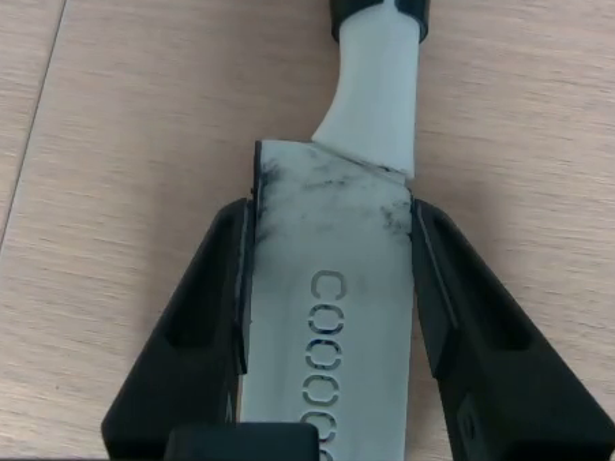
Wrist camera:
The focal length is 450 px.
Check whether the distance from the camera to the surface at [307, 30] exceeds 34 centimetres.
Nope.
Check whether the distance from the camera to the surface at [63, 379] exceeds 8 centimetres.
Yep.
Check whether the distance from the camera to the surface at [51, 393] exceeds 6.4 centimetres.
Yep.
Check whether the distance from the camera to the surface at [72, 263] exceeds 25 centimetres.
Nope.
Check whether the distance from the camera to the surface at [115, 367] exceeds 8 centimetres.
Yep.
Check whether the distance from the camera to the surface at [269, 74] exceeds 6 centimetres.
Yep.
